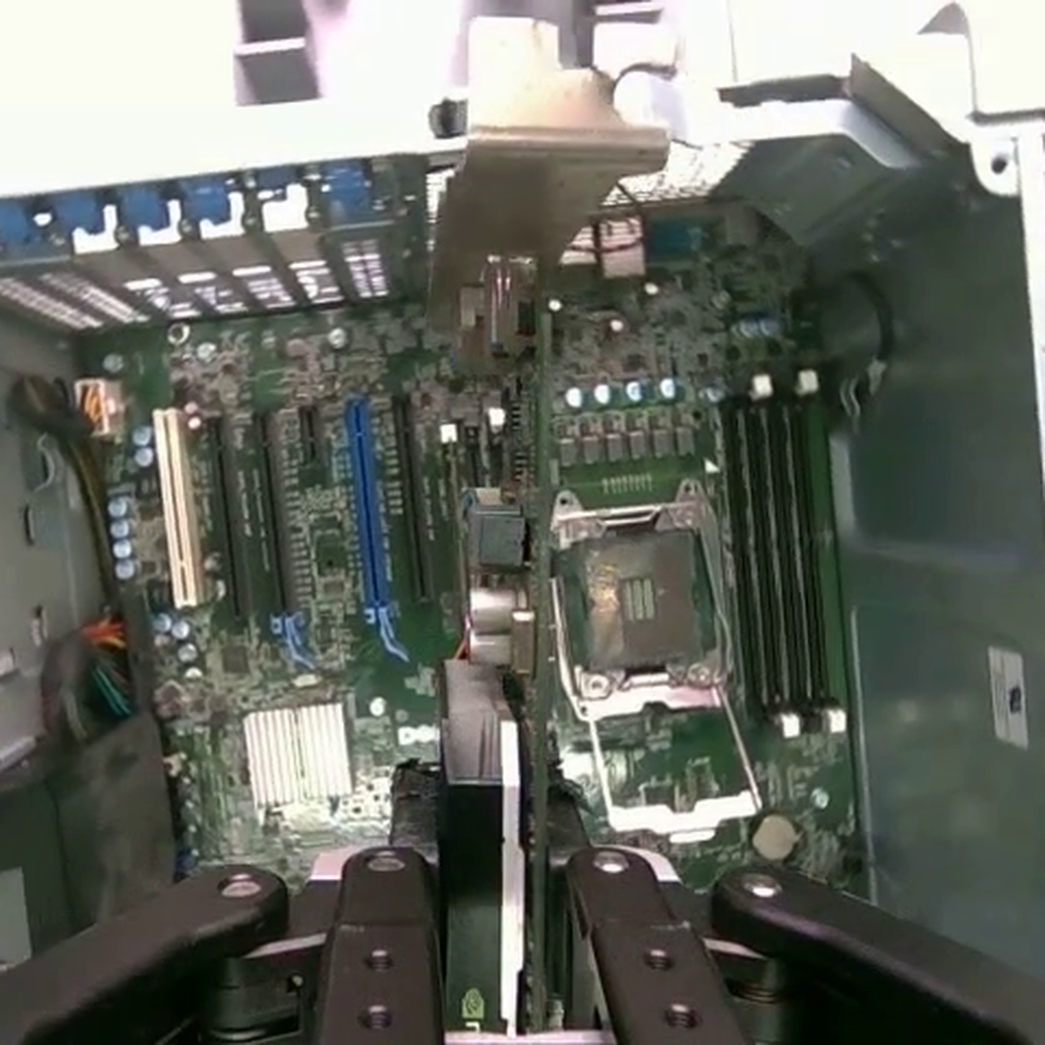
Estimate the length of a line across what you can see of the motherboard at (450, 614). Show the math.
Real span ≈ 31.2 cm
Edges: (149, 677), (833, 534)
Span in pixels = √((833 − 149)² + (677 − 534)²) = 699 px
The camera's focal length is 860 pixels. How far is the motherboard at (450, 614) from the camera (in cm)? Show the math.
Depth = focal length × real span / span in pixels = 860 × 31.2 / 699 = 38.4 cm
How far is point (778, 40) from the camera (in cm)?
24.3
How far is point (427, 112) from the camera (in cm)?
22.7
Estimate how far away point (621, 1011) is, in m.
0.07
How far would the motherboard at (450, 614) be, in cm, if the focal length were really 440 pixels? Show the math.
Depth = focal length × real span / span in pixels = 440 × 31.2 / 699 = 19.6 cm
